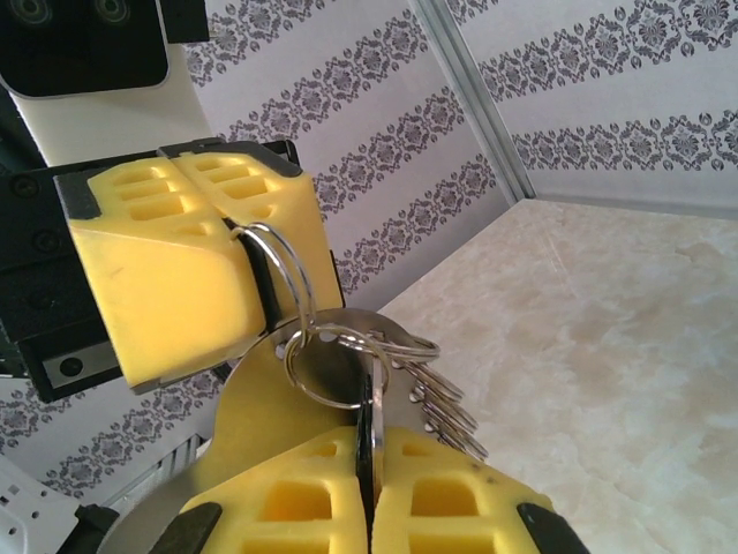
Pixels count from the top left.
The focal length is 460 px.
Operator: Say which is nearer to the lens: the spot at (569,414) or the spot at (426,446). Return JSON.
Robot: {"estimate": "spot at (426,446)"}
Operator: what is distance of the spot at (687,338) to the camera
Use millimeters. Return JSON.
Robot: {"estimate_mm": 394}
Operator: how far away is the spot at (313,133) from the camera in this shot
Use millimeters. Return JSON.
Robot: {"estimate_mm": 727}
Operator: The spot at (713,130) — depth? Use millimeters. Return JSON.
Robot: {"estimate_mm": 480}
